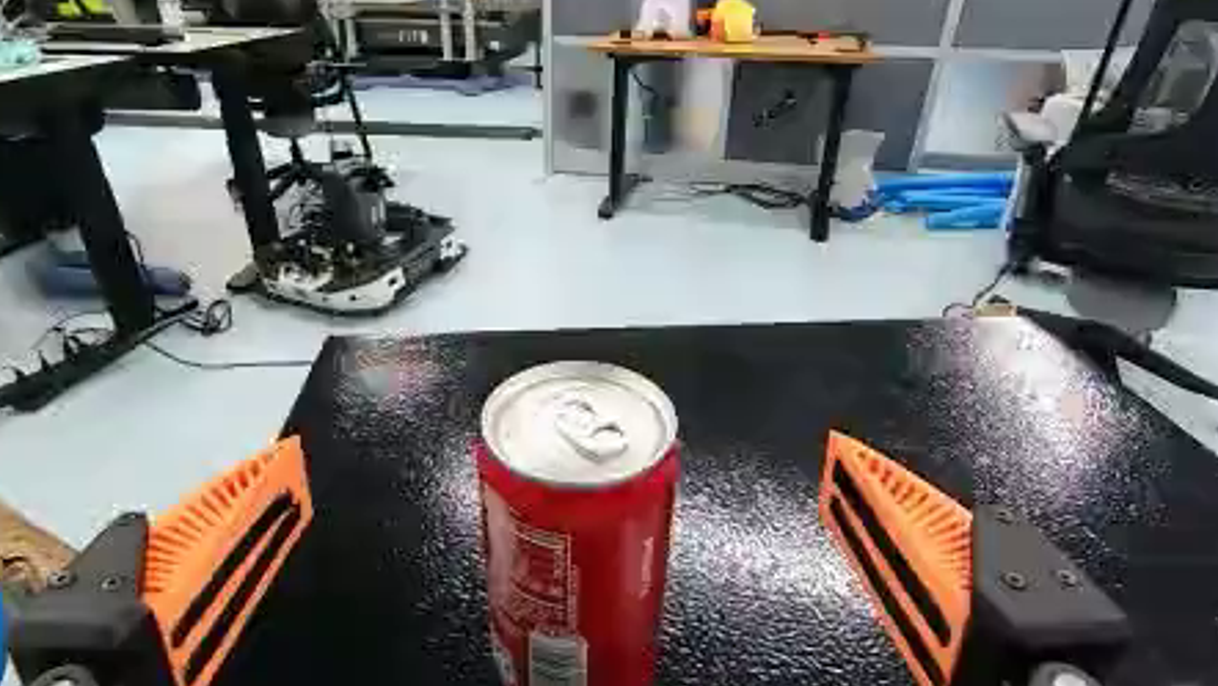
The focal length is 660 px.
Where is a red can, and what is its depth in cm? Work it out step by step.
Location: (560, 590)
Endpoints: (482, 537), (667, 550)
Apparent size = √((667 - 482)² + (550 - 537)²) = 185 px
Physical size ≈ 5.2 cm
Depth = focal length × physical size / apparent size = 660 × 5.2 / 185 = 18.6 cm
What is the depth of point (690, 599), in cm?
24.8
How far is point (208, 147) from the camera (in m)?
3.89
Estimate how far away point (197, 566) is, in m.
0.13
